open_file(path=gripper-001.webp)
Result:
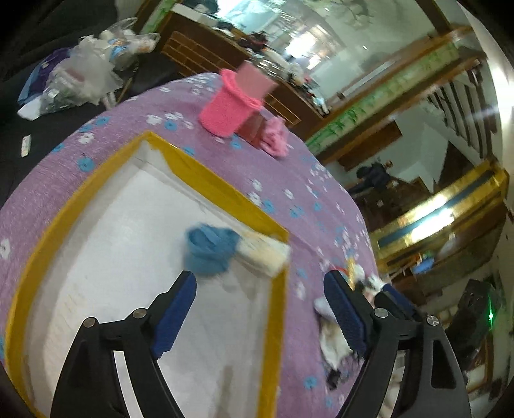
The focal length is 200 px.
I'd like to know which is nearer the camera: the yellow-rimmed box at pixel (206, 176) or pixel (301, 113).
The yellow-rimmed box at pixel (206, 176).
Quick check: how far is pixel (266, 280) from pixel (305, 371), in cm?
15.0cm.
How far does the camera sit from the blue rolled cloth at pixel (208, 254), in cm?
18.3cm.
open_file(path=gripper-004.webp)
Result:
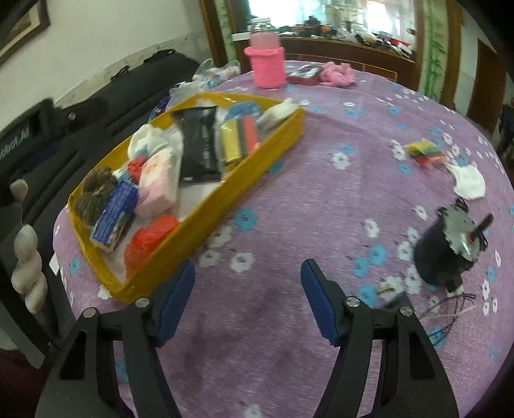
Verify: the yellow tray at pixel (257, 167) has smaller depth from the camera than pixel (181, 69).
Yes.
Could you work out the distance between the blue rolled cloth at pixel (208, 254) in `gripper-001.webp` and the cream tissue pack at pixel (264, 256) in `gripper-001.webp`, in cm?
6.9cm.
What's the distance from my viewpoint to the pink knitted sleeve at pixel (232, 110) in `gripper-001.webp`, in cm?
30.3cm.
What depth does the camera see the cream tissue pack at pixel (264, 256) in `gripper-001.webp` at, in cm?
22.7cm.
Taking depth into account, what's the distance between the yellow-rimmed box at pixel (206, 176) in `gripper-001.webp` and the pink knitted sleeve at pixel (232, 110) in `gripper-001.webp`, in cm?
15.7cm.
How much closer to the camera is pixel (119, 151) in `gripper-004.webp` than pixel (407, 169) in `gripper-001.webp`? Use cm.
377.6cm.
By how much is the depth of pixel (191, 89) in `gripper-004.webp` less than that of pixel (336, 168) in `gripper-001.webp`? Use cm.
329.0cm.
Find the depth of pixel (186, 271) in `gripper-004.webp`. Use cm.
10.0cm.
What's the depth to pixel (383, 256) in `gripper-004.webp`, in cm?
14.4cm.
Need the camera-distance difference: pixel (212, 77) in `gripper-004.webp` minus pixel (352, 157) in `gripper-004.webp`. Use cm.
78.2cm.
